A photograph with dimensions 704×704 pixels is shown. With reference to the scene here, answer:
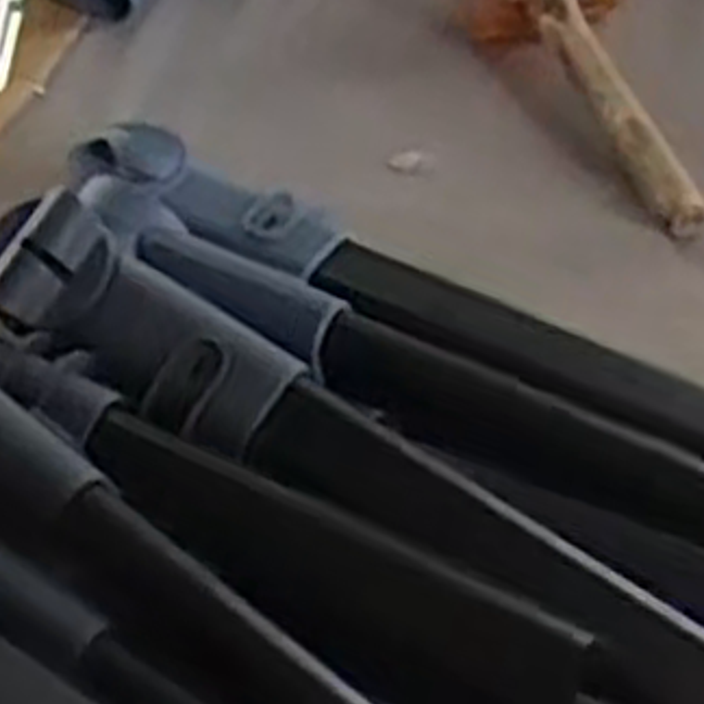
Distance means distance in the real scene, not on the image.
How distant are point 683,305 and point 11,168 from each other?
407 mm

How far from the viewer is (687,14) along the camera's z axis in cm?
103.0

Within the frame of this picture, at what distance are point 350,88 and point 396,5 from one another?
96 mm

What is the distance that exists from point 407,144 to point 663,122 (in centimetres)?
14.9

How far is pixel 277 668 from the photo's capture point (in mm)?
584

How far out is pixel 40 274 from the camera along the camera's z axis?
714 millimetres

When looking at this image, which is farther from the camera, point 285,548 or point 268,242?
point 268,242

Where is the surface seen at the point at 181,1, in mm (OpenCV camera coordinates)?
(-122, -249, 1129)

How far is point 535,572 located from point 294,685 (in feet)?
0.45

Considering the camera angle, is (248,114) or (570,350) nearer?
(570,350)

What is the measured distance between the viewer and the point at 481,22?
1012mm

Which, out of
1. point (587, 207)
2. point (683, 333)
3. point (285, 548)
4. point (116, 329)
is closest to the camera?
point (285, 548)

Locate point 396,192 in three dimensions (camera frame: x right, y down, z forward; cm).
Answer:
(2.6, -9.3, 92.6)

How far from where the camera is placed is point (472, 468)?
2.358 ft

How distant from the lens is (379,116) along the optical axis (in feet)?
3.13

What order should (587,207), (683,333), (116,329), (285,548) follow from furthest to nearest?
1. (587,207)
2. (683,333)
3. (116,329)
4. (285,548)

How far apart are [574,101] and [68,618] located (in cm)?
49.2

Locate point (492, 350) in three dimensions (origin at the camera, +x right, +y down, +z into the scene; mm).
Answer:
(67, 0, 758)

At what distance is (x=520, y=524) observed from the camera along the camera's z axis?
2.223 feet

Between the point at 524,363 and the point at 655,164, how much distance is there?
0.20 meters

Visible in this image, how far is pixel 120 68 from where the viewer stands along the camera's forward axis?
42.90 inches

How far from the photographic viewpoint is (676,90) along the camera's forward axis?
37.19 inches

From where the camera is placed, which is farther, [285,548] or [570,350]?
[570,350]
